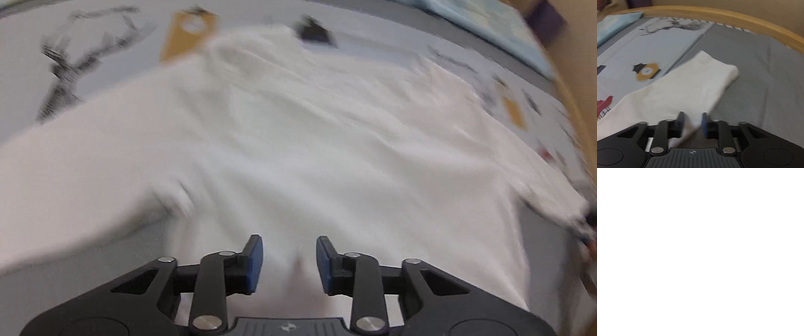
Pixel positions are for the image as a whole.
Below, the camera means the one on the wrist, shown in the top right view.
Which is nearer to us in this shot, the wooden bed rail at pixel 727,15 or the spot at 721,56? Of the wooden bed rail at pixel 727,15 and the spot at 721,56, nearest the camera position is the spot at 721,56.
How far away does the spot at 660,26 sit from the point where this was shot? The spot at 660,26 appears at a camera distance of 41.2cm.
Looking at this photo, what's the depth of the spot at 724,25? The z-distance from the camera to the spot at 724,25 is 39.0cm.
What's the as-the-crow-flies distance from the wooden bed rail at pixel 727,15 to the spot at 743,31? Between the wooden bed rail at pixel 727,15 and the spot at 743,31, the distance is 8.1cm.
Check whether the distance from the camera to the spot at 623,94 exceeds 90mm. yes
